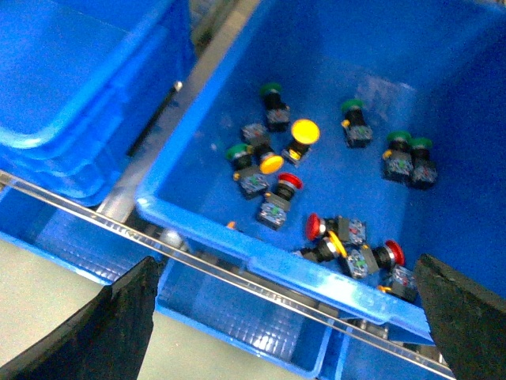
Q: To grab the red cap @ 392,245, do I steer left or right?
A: Right
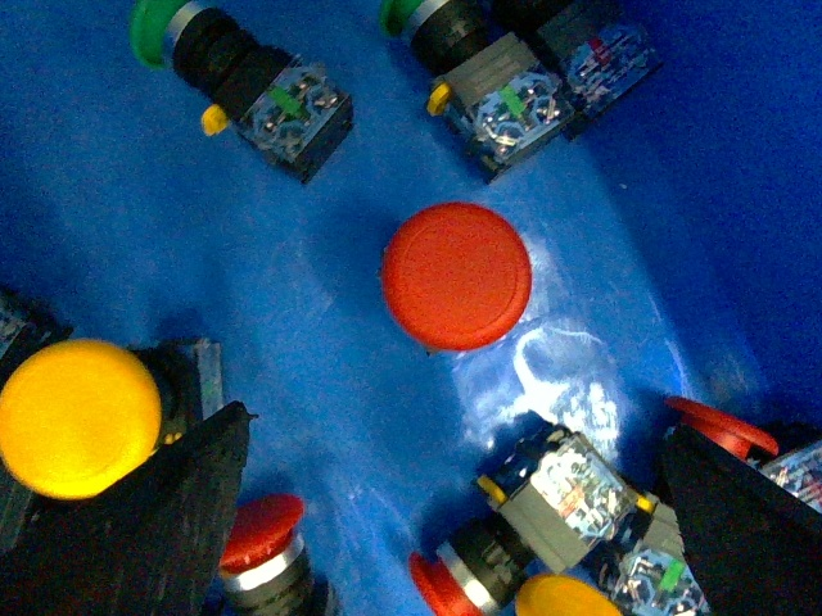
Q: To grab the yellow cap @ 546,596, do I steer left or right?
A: Right
